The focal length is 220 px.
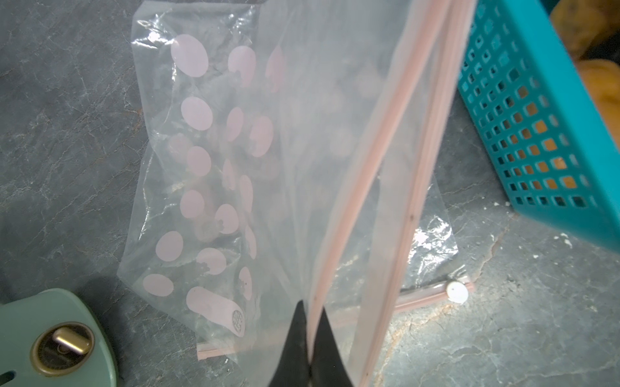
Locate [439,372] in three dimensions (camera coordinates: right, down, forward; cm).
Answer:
(11.2, 14.0, 18.3)

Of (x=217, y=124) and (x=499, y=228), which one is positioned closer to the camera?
(x=499, y=228)

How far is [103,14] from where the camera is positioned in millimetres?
264

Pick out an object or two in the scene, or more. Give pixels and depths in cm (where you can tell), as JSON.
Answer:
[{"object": "white slider", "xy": [458, 292], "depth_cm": 18.5}, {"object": "clear zipper bag", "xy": [235, 160]}]

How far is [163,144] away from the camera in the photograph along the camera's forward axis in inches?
9.21

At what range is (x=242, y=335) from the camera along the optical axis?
8.30 inches

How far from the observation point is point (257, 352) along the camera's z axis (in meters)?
0.207

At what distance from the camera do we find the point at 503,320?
0.589 feet

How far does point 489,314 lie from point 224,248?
0.243 metres

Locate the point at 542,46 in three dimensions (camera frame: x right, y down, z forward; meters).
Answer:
(0.105, -0.063, 0.097)

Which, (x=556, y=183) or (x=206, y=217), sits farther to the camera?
(x=206, y=217)

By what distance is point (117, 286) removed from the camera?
0.757 feet

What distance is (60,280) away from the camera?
0.793ft

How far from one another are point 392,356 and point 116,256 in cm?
29.3

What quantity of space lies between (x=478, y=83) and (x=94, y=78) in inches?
15.66

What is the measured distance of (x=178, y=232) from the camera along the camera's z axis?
226mm

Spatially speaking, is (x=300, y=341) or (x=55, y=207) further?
(x=55, y=207)

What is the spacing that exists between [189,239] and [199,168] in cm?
7.0
